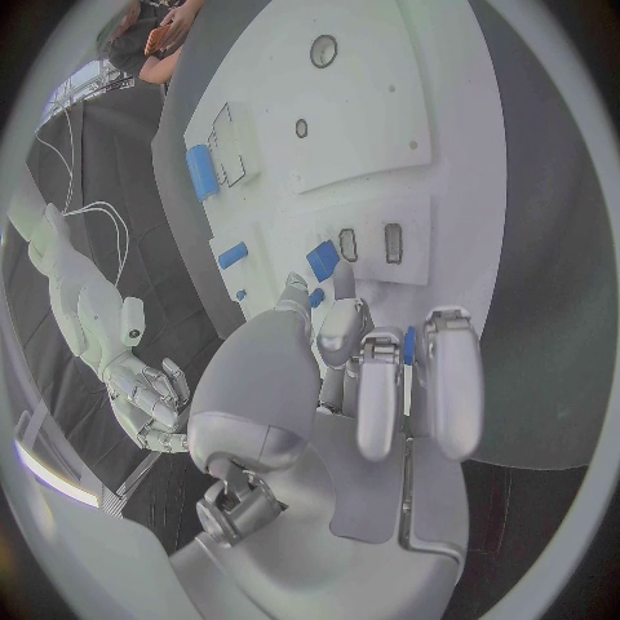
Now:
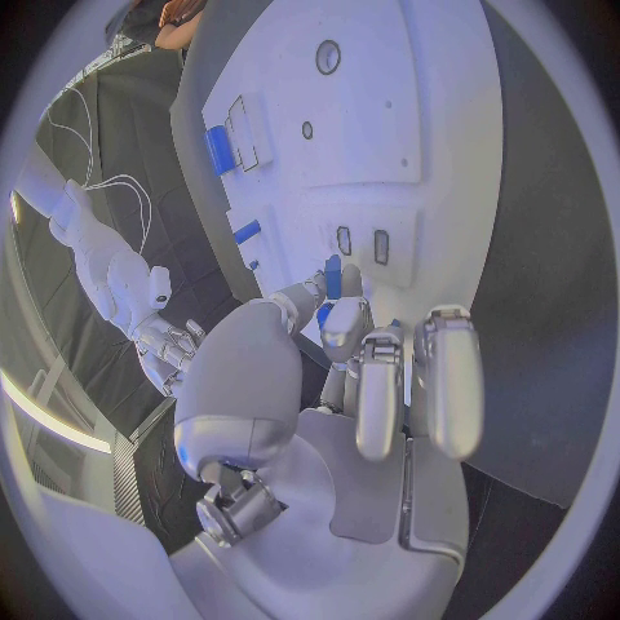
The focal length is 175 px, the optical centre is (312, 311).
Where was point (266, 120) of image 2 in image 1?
[254, 129]
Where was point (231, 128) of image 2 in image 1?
[215, 143]
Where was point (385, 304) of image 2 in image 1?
[400, 307]
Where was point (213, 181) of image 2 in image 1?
[195, 210]
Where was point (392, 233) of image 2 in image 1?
[405, 225]
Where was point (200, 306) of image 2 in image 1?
[184, 351]
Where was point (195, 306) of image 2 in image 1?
[178, 351]
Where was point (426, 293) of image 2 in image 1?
[445, 288]
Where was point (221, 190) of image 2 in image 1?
[203, 218]
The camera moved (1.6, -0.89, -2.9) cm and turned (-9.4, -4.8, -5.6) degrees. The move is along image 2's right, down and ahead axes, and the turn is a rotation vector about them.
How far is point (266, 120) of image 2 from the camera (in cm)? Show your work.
In image 1: (254, 129)
Lens distortion: too large to triangulate
Depth ≈ 14.1 cm
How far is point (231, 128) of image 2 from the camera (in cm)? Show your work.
In image 1: (215, 143)
Lens distortion: too large to triangulate
Depth ≈ 16.3 cm
